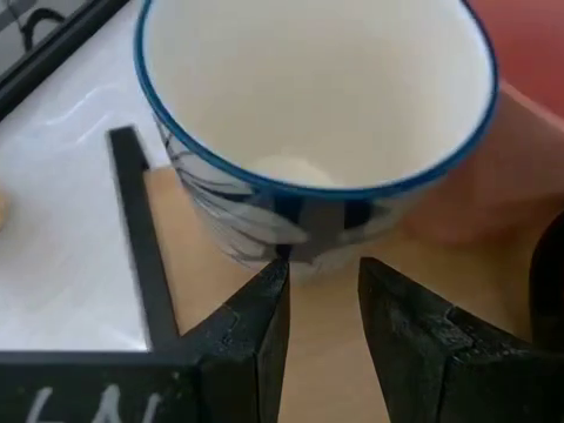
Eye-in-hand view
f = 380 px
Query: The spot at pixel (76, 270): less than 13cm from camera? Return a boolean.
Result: false
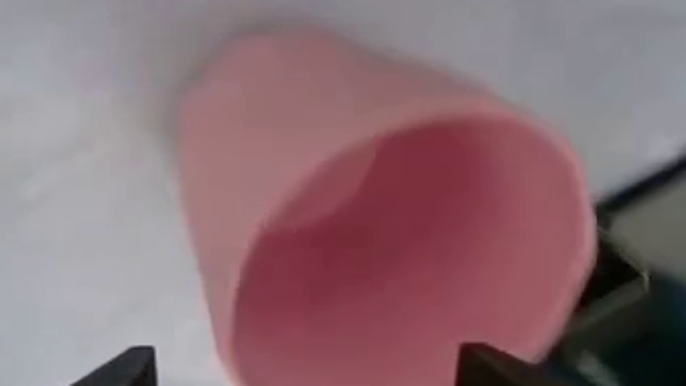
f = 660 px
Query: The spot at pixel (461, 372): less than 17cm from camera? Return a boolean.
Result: true
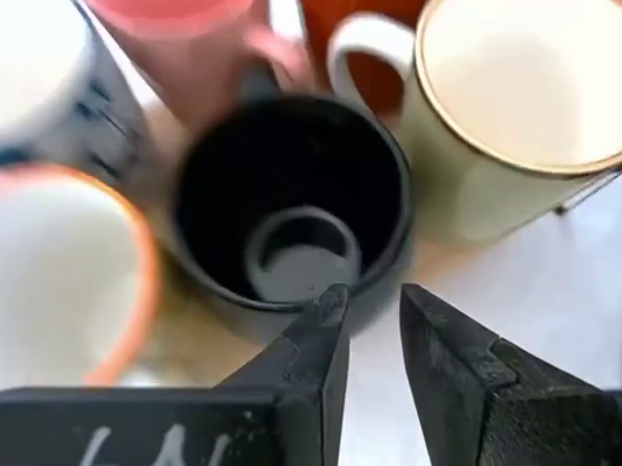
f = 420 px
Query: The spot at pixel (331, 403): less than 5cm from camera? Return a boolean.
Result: false
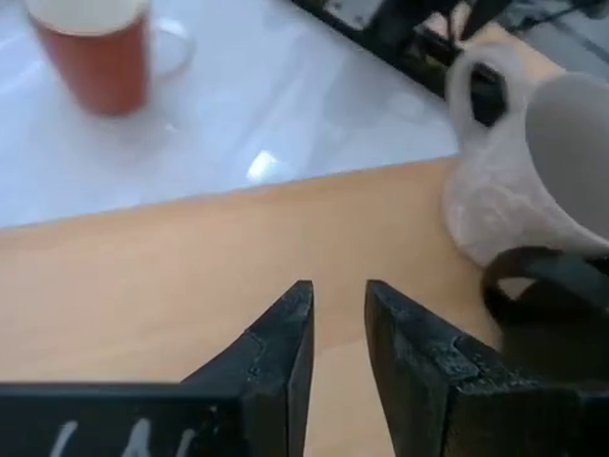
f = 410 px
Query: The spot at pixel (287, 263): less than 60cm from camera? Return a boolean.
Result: true
